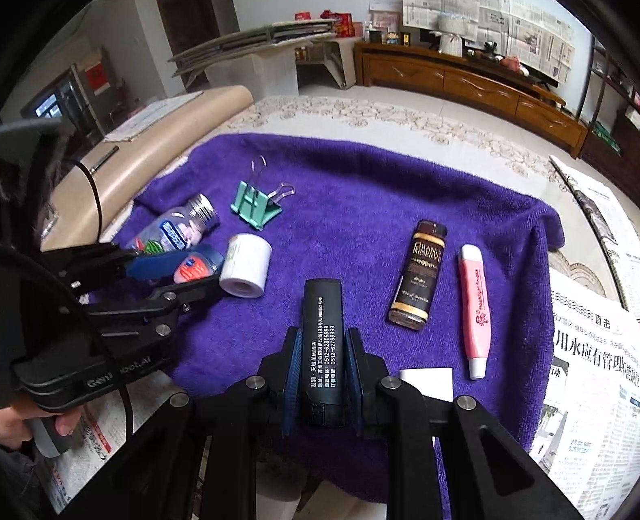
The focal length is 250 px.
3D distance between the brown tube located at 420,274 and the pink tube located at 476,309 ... 4 cm
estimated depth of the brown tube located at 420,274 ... 14 cm
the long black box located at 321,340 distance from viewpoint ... 11 cm
